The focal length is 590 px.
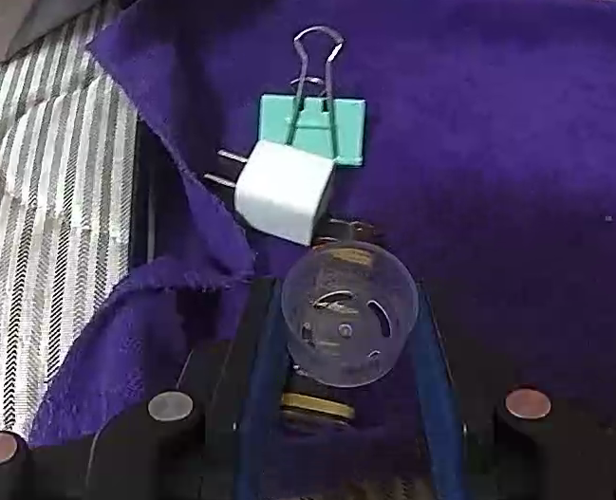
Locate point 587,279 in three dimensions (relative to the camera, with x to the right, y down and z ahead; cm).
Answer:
(11.0, 1.5, 21.5)

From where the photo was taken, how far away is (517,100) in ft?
0.88

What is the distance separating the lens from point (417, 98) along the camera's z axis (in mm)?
261

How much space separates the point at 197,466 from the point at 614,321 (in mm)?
185

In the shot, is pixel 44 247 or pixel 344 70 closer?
pixel 44 247

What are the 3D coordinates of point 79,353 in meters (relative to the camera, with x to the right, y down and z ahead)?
(-0.062, 0.030, 0.149)

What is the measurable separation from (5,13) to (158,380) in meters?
0.19

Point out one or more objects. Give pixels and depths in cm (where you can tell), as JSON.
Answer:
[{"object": "purple cloth", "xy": [498, 105], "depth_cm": 26.5}, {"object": "clear cup", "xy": [351, 319]}, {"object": "green clip", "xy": [323, 129], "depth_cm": 22.8}]

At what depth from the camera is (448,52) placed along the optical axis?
0.27 m

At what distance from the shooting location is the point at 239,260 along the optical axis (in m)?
0.20

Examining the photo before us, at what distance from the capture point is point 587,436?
0.07 m

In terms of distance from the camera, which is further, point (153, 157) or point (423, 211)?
point (423, 211)

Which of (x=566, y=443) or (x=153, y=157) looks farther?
(x=153, y=157)

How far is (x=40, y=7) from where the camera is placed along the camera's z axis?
0.825 feet

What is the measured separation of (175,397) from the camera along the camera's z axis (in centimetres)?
8.5

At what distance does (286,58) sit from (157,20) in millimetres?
63

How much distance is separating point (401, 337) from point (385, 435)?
37 mm

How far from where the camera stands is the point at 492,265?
0.709ft
